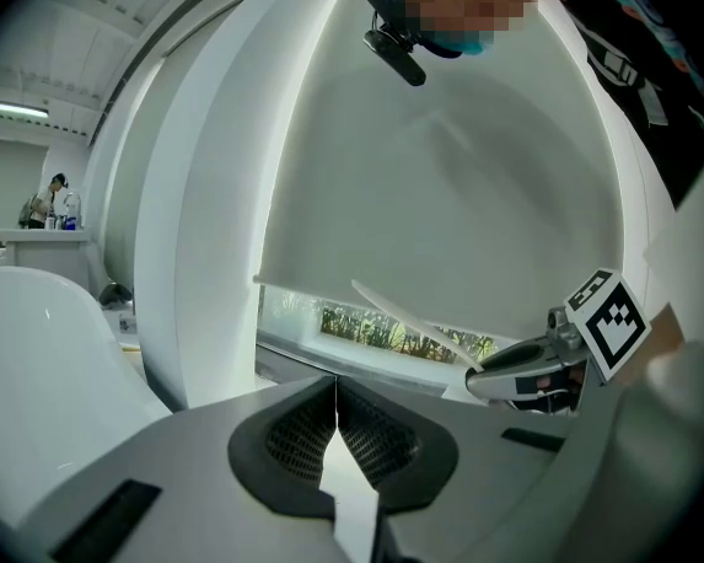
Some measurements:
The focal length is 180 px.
Roughly how far is pixel x=247, y=294 from pixel x=369, y=455 in the actual scene?
(A) 25 centimetres (B) 37 centimetres

(B) 37 centimetres

Compared with pixel x=267, y=342, is pixel x=460, y=202 closer to the camera?
(A) No (B) Yes

(B) Yes

Checking: how far is pixel x=247, y=294 from my camera right now?
(A) 19 centimetres (B) 65 centimetres (C) 10 centimetres (D) 35 centimetres

(D) 35 centimetres

Tell me how far it is between pixel x=267, y=342 and pixel x=460, y=202.
(A) 127 centimetres (B) 72 centimetres

(B) 72 centimetres

Pixel x=232, y=144 is how far from the camera?
(A) 12 centimetres (B) 23 centimetres

(B) 23 centimetres

Tell me the distance from the viewpoint to pixel x=237, y=264.
(A) 31 centimetres (B) 16 centimetres (C) 60 centimetres

(A) 31 centimetres

Depth check: which is nearer the camera, pixel x=501, y=194 or pixel x=369, y=455?
(A) pixel x=369, y=455 (B) pixel x=501, y=194

(A) pixel x=369, y=455

